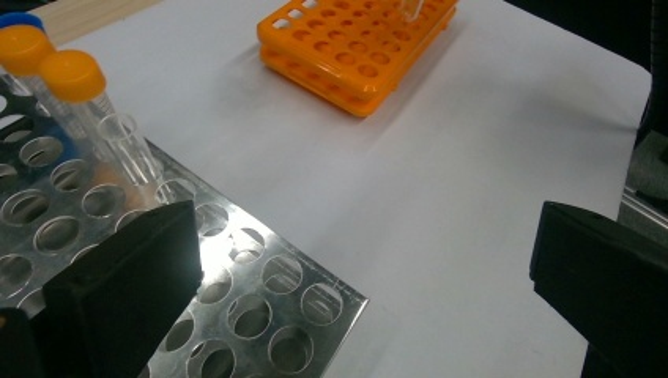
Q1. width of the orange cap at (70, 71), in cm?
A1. 2.0 cm

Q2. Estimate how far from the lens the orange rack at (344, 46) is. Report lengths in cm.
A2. 30.0 cm

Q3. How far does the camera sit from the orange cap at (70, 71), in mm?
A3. 138 mm

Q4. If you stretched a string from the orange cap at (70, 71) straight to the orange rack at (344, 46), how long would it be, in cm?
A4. 21.4 cm

